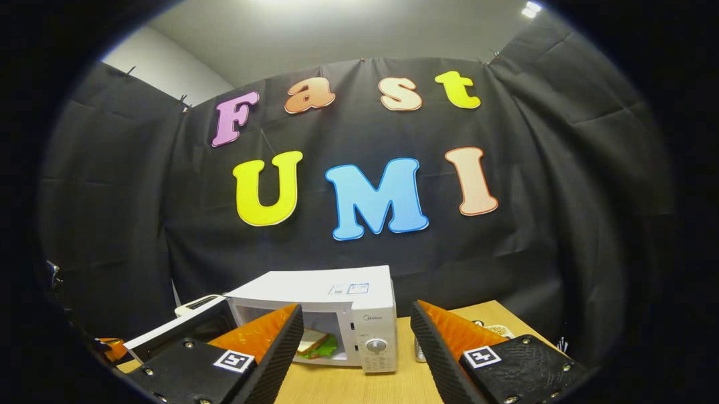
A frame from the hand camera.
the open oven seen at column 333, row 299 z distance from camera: 14.8 inches
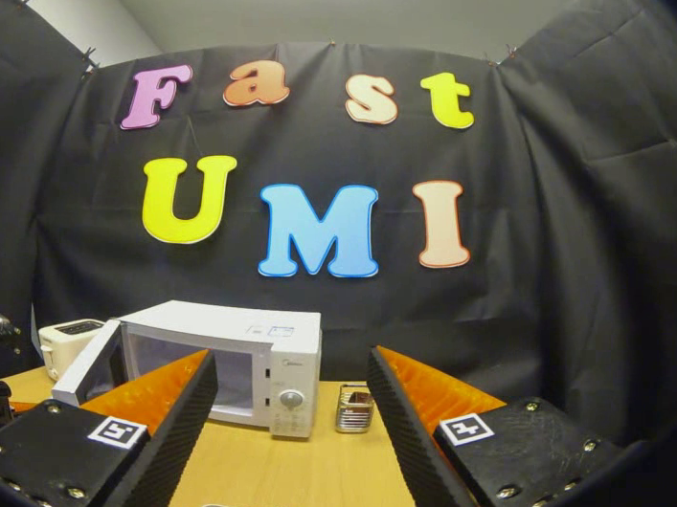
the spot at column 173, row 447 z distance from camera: 2.9 inches
